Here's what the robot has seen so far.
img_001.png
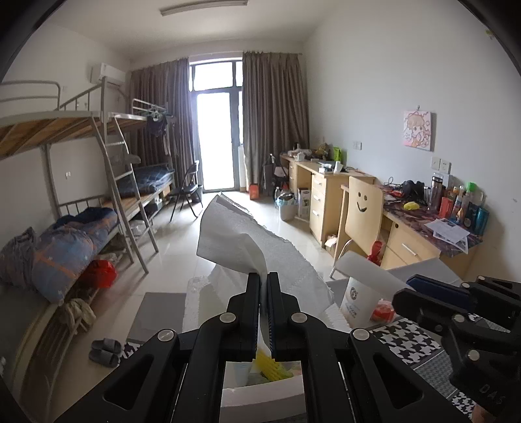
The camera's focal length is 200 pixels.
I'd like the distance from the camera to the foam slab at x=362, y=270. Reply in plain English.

Its depth is about 5.0 inches.

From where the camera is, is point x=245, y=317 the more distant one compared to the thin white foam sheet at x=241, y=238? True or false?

false

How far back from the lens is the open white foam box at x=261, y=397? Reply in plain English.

Approximately 4.4 inches.

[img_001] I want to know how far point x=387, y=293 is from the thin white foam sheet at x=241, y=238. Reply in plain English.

Just about 4.0 inches.

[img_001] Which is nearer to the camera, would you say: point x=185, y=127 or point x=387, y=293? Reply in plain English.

That would be point x=387, y=293.

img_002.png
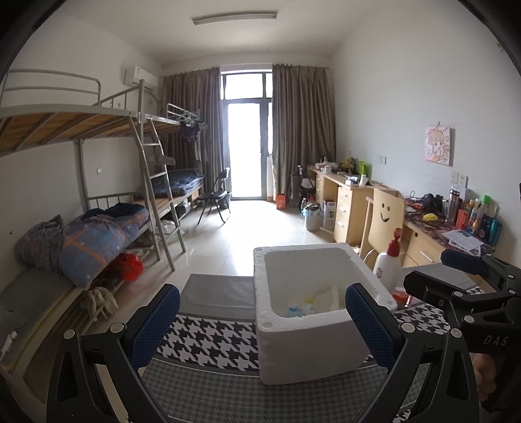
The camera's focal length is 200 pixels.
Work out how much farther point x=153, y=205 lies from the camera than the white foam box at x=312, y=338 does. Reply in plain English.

50.7 inches.

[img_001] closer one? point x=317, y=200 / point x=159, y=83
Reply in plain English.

The nearer one is point x=317, y=200.

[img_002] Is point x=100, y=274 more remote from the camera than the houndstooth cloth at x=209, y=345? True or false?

true

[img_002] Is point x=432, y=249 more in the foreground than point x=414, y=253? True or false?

true

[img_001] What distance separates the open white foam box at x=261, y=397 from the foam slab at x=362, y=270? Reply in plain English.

Around 4.8 inches, point to point.

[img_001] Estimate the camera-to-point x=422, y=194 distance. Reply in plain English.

About 36.8 inches.

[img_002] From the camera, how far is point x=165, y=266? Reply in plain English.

Around 67.8 inches.

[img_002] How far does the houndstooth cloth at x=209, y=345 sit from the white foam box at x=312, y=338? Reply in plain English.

I get 8.3 inches.

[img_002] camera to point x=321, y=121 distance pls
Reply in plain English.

It's about 121.8 inches away.

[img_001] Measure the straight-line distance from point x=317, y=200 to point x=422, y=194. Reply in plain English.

approx 40.3 inches

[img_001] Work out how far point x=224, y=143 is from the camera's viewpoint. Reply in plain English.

The depth is 129.8 inches.

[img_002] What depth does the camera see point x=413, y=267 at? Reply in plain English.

Depth: 18.9 inches.

